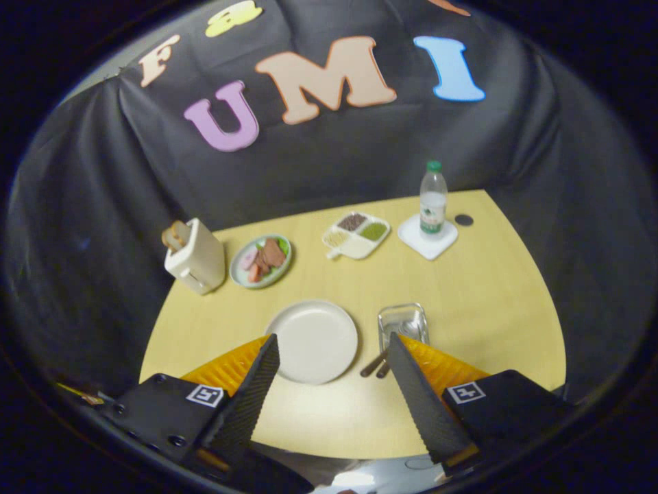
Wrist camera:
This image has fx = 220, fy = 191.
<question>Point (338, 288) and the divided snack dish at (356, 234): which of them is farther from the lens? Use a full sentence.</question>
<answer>Of the two, point (338, 288) and the divided snack dish at (356, 234), the farther is the divided snack dish at (356, 234).</answer>
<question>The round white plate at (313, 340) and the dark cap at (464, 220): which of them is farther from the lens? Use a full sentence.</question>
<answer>Of the two, the round white plate at (313, 340) and the dark cap at (464, 220), the farther is the dark cap.</answer>
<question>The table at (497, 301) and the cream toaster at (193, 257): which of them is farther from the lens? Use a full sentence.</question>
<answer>Of the two, the table at (497, 301) and the cream toaster at (193, 257), the farther is the cream toaster.</answer>
